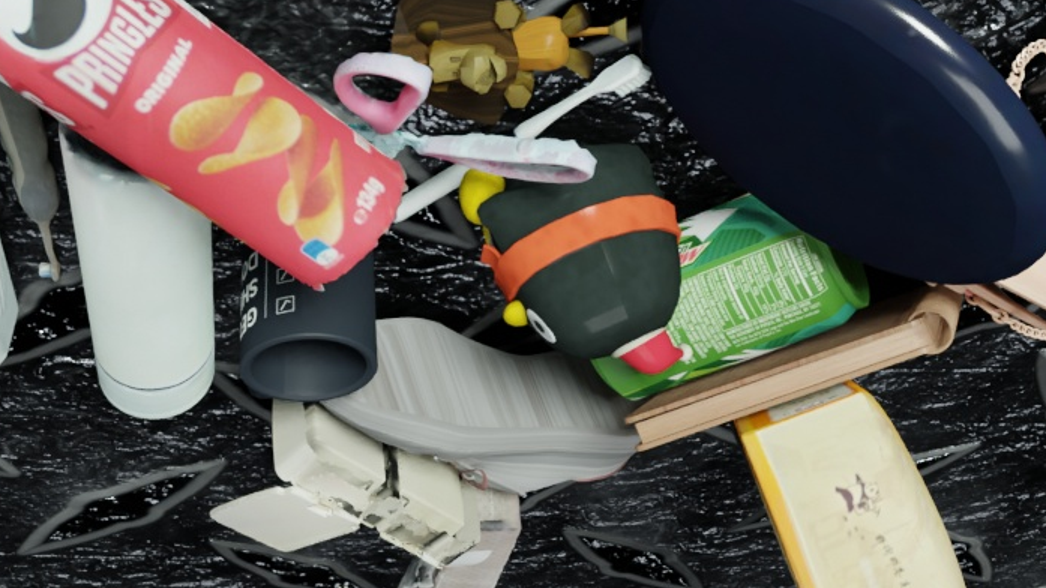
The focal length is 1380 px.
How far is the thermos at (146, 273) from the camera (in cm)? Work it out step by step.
Edge pixels: (88, 143), (133, 416)
Physical span parallel to the image plane ≈ 14.0 cm
Span in the image = √((133 − 88)² + (416 − 143)²) = 277 px
Distance from the camera = focal length × physical span / span in the image = 1380 × 14.0 / 277 = 69.7 cm
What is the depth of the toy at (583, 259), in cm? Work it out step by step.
Edge pixels: (592, 146), (592, 360)
Physical span parallel to the image plane ≈ 10.7 cm
Span in the image = 360 − 146 = 214 px
Distance from the camera = focal length × physical span / span in the image = 1380 × 10.7 / 214 = 69.0 cm
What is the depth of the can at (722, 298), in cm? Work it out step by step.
Edge pixels: (592, 367), (863, 267)
Physical span parallel to the image plane ≈ 15.7 cm
Span in the image = √((863 − 592)² + (367 − 267)²) = 289 px
Distance from the camera = focal length × physical span / span in the image = 1380 × 15.7 / 289 = 75.0 cm
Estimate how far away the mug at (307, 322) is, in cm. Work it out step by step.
Edge pixels: (259, 256), (259, 397)
Physical span parallel to the image plane ≈ 7.6 cm
Span in the image = 397 − 256 = 141 px
Distance from the camera = focal length × physical span / span in the image = 1380 × 7.6 / 141 = 74.4 cm
